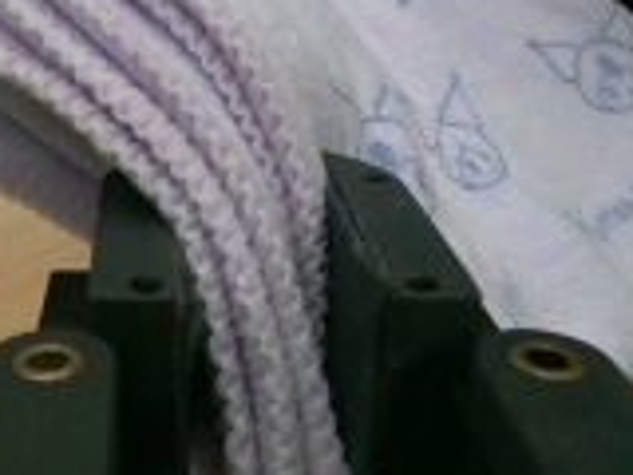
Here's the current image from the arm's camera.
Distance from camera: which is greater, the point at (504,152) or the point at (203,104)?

point at (504,152)

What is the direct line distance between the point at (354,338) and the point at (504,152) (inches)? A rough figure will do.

4

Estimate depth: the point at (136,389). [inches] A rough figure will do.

3

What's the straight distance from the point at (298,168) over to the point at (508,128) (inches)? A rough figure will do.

3

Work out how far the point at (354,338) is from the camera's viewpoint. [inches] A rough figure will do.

4

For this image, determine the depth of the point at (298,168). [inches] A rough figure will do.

4

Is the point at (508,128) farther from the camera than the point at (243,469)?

Yes

